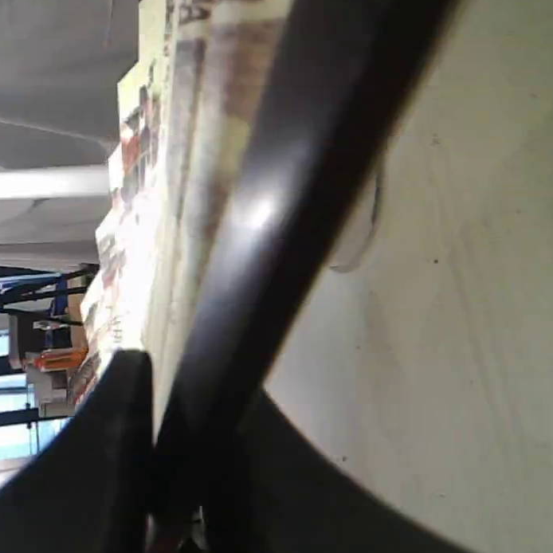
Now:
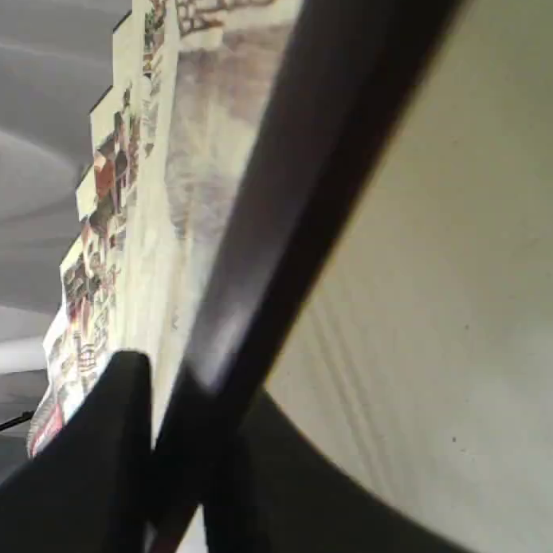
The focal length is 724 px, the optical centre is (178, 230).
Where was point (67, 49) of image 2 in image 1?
out of view
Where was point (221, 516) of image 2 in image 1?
on the gripper
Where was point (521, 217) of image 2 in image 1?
out of view
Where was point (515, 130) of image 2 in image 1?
out of view
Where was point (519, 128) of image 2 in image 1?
out of view
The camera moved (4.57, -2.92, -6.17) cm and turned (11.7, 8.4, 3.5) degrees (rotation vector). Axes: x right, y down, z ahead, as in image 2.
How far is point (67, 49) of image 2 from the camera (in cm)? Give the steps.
In image 1: out of view, so can't triangulate
Depth by eye ≈ 139.4 cm
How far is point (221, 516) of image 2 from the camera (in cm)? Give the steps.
In image 1: it moves with the camera, so can't triangulate
Depth by eye ≈ 9.6 cm
